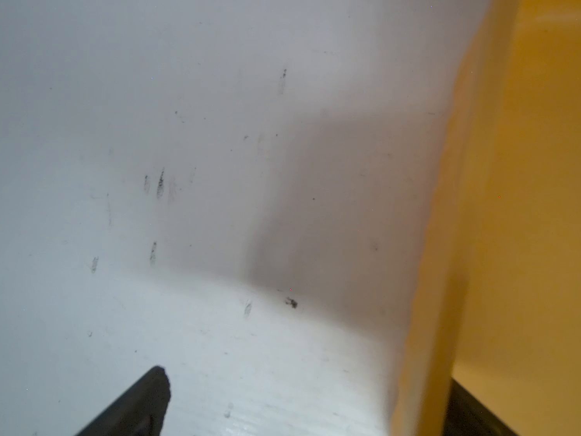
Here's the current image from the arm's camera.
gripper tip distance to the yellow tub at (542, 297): 112 millimetres.
